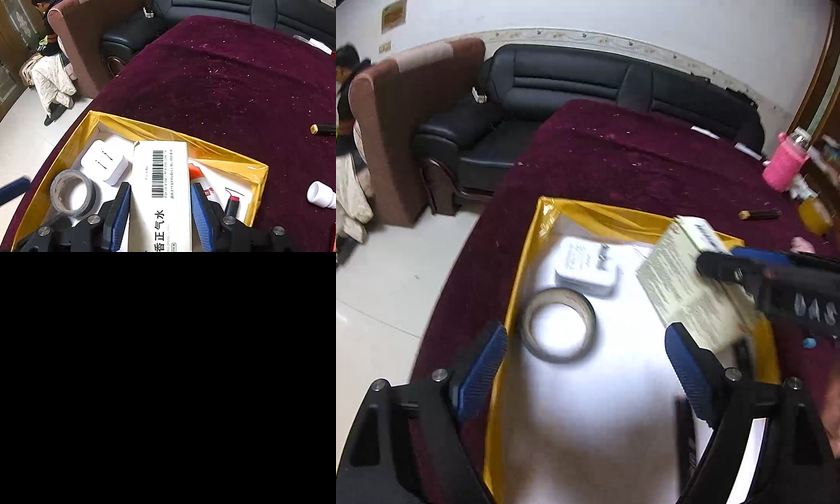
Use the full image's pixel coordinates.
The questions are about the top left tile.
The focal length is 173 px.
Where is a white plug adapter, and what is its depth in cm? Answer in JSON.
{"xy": [105, 162], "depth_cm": 19.0}
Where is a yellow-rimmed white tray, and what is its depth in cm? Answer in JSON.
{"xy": [257, 173], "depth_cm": 13.8}
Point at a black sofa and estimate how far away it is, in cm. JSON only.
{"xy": [218, 2], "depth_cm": 86.4}
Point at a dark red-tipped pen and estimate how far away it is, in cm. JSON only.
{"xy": [231, 205], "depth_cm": 15.2}
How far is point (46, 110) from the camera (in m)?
1.365
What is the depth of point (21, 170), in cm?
121.3
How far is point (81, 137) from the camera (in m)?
0.210
